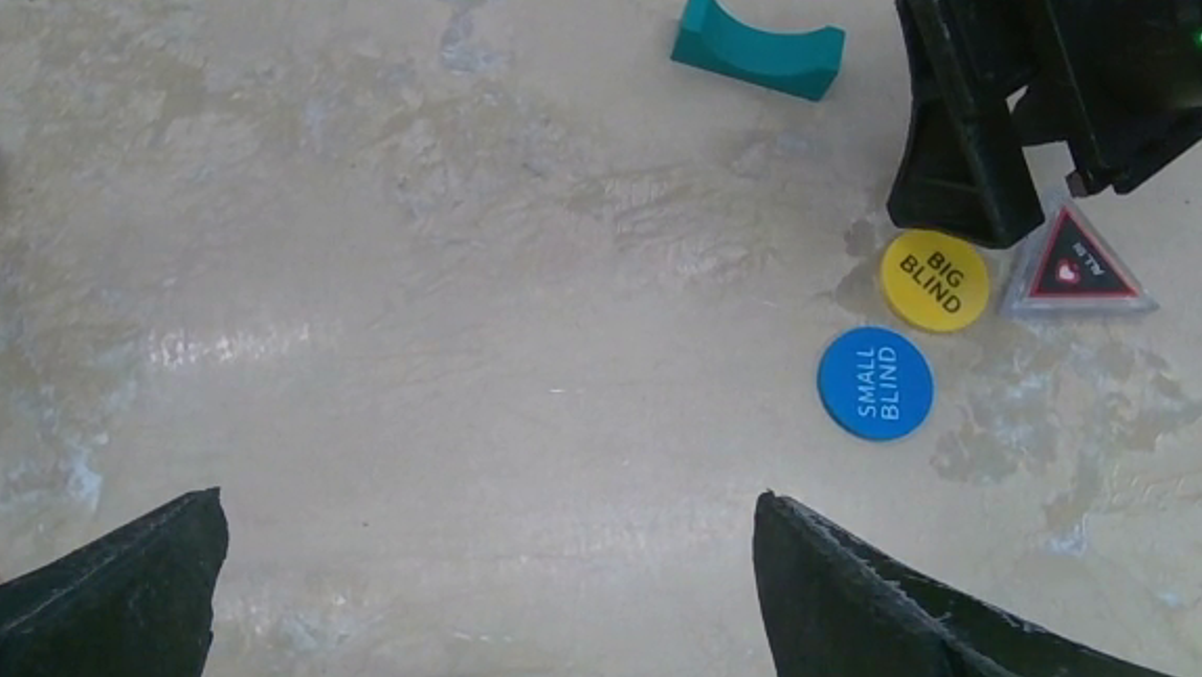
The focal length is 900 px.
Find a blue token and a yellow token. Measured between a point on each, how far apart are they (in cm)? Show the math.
Blue token: at (878, 386), depth ~ 38.6 cm
Yellow token: at (932, 269), depth ~ 40.4 cm
Gap in the image plane ~ 6.1 cm
Depth gap = 40.4 - 38.6 = 1.8 cm
Total distance = sqrt(gap in the image plane**2 + depth gap**2) = sqrt(6.1**2 + 1.8**2) = 6.4 cm
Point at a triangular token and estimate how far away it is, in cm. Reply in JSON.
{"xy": [1075, 279], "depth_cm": 40.4}
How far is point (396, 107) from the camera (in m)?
0.413
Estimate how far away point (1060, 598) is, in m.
0.370
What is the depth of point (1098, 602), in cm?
37.1
